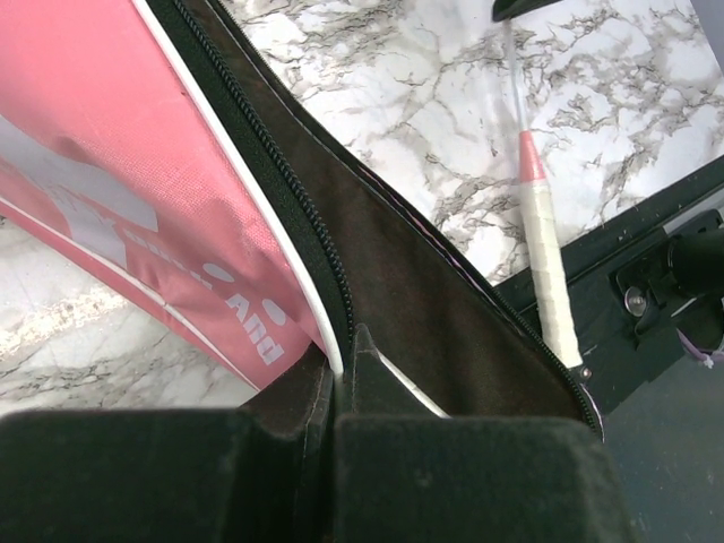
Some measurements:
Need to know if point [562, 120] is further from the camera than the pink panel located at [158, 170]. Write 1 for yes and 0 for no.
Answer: 1
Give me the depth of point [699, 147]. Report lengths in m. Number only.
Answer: 0.530
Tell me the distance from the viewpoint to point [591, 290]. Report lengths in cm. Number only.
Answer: 42.9
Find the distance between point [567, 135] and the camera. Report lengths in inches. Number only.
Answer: 17.6
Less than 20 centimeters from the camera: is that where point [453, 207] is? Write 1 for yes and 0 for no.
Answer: 0
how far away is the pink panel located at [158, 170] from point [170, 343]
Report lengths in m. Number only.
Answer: 0.208
